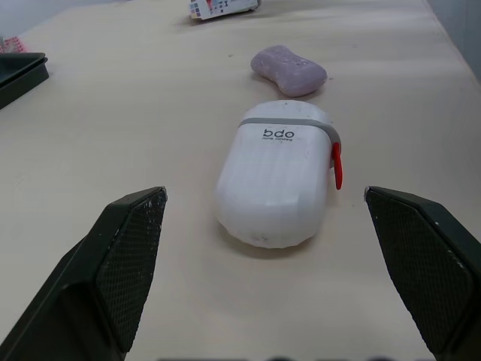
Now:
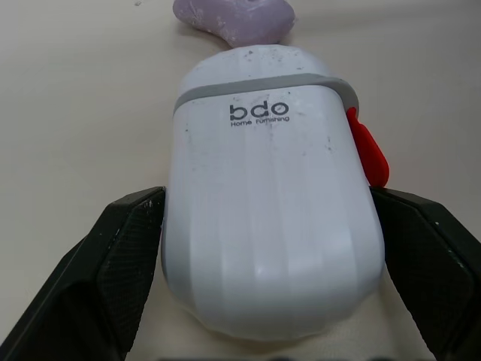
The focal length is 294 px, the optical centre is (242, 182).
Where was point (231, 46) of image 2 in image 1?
[280, 91]
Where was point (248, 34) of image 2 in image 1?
[292, 85]
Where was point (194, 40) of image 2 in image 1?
[259, 84]
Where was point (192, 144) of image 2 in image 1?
[236, 138]
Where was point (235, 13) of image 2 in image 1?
[286, 72]
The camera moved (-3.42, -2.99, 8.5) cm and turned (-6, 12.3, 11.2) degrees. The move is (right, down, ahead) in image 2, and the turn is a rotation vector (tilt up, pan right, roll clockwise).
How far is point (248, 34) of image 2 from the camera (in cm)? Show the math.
Match in image 1: (292, 85)
Lens distortion: small
Corrected for the turn = (292, 85) rotated by (6, -12.3, -11.2) degrees = (206, 48)
Disparity in x = 206 − 248 = -42 px
Pixels from centre = 206 − 242 = -36 px
Depth = (focal length × move right − pixels from centre × move ahead) ÷ disparity = (294 × (-3.42) − (-36) × 8.5) ÷ (-42) = (-1005.48 − (-306)) ÷ (-42) = -699.48 ÷ (-42) = 16.7 cm
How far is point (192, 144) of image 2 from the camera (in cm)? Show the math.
Match in image 1: (236, 138)
Lens distortion: small
Corrected for the turn = (236, 138) rotated by (6, -12.3, -11.2) degrees = (159, 113)
Disparity in x = 159 − 192 = -33 px
Pixels from centre = 159 − 242 = -83 px
Depth = (focal length × move right − pixels from centre × move ahead) ÷ disparity = (294 × (-3.42) − (-83) × 8.5) ÷ (-33) = (-1005.48 − (-705.5)) ÷ (-33) = -299.98 ÷ (-33) = 9.1 cm
